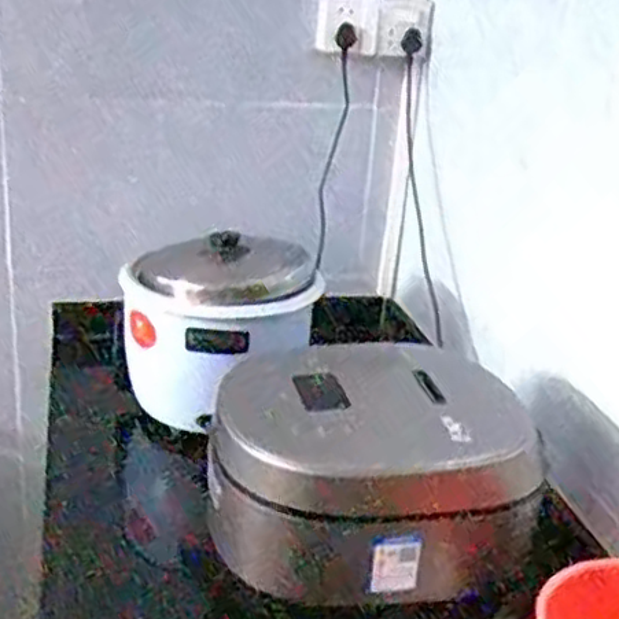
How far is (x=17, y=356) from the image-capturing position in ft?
5.182

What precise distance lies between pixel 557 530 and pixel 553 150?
1.748 ft

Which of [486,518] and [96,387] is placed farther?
[96,387]

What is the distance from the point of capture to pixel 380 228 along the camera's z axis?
1.568 m

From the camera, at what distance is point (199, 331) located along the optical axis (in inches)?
46.41

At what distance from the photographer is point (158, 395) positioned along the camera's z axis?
122.6cm

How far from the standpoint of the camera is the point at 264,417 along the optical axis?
2.936 feet

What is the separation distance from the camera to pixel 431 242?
53.20 inches

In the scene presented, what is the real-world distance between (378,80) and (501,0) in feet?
0.809

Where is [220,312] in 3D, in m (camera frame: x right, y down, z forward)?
(-0.119, 0.004, 1.172)

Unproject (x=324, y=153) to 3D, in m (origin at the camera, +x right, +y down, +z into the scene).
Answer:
(0.025, -0.261, 1.477)

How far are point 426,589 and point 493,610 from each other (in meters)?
0.069

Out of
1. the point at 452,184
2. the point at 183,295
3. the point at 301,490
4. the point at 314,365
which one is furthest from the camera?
the point at 452,184

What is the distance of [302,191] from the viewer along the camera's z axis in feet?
5.131

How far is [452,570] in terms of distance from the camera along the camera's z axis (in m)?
0.838

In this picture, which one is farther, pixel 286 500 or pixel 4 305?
pixel 4 305

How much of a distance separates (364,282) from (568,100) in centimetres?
56.2

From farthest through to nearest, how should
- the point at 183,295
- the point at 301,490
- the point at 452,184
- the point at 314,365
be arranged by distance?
the point at 452,184 > the point at 183,295 > the point at 314,365 > the point at 301,490

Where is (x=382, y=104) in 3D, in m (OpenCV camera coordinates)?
(0.120, -0.338, 1.468)

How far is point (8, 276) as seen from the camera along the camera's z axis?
4.884 feet

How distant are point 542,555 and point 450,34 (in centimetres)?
86.7

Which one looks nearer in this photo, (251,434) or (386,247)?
(251,434)

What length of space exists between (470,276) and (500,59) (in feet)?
1.023
